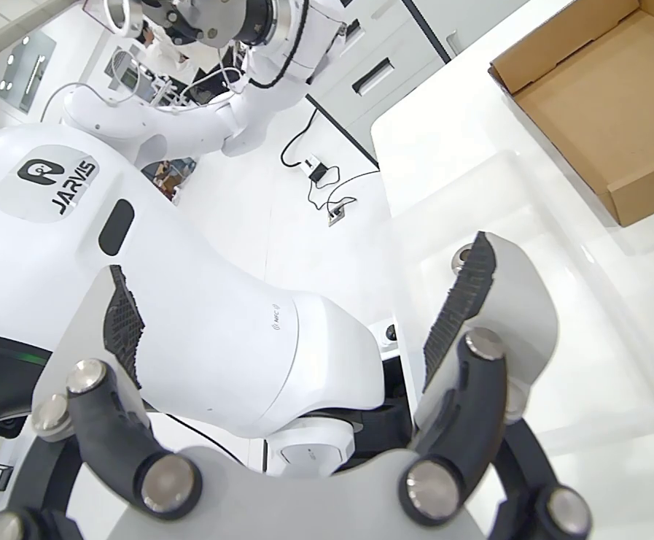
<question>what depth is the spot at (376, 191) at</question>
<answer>The spot at (376, 191) sits about 1.69 meters away.</answer>
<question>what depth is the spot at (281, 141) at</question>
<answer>The spot at (281, 141) sits about 2.89 meters away.</answer>
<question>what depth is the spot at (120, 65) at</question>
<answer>The spot at (120, 65) sits about 4.63 meters away.</answer>
